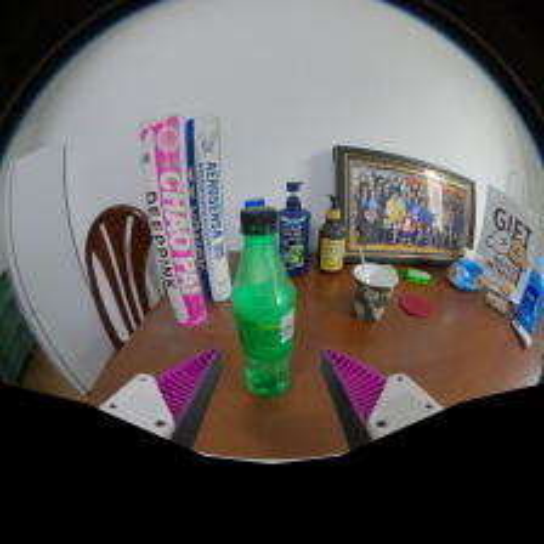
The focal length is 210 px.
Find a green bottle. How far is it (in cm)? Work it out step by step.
Position in the image: (263, 295)
Opposite edges: (234, 302), (295, 302)
Size in the image = 295 - 234 = 61 px
Real size: about 5.5 cm
Depth = focal length * real size / size in the image = 210 * 5.5 / 61 = 18.9 cm
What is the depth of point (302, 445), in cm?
19.2
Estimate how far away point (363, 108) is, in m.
0.472
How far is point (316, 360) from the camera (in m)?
0.322
